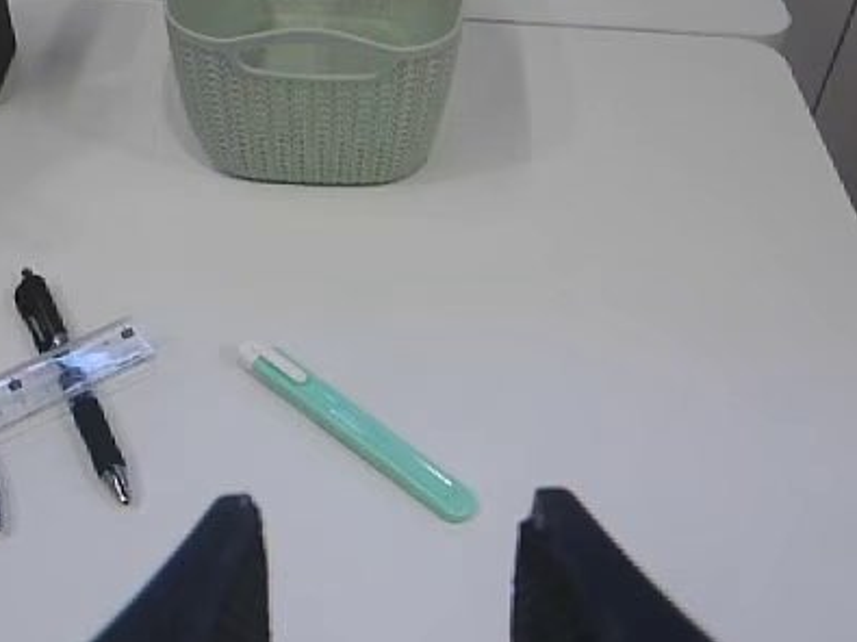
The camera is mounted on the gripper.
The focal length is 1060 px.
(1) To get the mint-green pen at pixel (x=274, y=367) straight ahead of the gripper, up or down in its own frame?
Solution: down
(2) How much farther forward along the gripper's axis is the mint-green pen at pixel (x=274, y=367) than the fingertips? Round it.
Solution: around 31 cm
